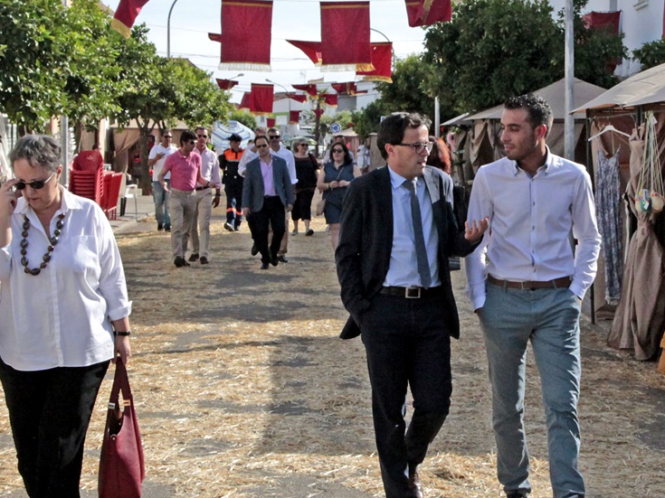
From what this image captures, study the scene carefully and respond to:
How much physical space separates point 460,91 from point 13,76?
13.5 metres

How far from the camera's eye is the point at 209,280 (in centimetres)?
1475

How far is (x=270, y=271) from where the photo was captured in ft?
52.0

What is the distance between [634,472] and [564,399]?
143 cm

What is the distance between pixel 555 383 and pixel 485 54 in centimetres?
1904

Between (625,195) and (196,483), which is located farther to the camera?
(625,195)

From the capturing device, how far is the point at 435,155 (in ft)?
19.7

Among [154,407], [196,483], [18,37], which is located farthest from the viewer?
[18,37]

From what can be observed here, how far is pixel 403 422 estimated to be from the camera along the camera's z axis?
5.10m

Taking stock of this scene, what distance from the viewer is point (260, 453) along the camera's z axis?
21.5ft

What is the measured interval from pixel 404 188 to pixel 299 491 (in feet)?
5.59

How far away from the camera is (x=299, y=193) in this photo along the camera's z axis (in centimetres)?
1941

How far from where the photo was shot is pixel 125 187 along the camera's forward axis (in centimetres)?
2783

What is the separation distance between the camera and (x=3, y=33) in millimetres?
12383

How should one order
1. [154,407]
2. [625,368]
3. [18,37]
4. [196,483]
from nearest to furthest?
[196,483] → [154,407] → [625,368] → [18,37]

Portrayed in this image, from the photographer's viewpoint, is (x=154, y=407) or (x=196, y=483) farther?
(x=154, y=407)

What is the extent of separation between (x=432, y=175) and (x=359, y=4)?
1584 cm

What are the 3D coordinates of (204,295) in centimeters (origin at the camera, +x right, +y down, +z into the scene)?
(-148, 53, 1342)

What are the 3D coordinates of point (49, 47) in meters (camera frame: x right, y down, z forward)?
(-3.14, -2.24, 12.83)

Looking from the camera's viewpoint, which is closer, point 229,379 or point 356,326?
point 356,326

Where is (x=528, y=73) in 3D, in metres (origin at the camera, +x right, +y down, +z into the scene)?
(3.88, -3.47, 23.28)

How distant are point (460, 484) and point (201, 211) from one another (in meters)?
11.1

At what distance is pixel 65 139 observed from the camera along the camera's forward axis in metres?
20.4
